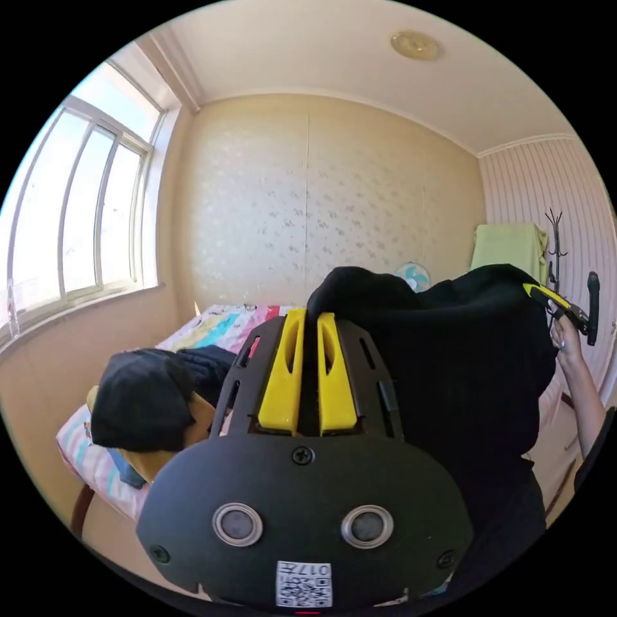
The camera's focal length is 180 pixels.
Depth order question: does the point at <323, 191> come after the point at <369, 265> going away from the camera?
No.
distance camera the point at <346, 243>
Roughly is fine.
Approx. 1.7 metres.
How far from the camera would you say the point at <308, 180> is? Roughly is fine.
Approx. 1.4 metres.
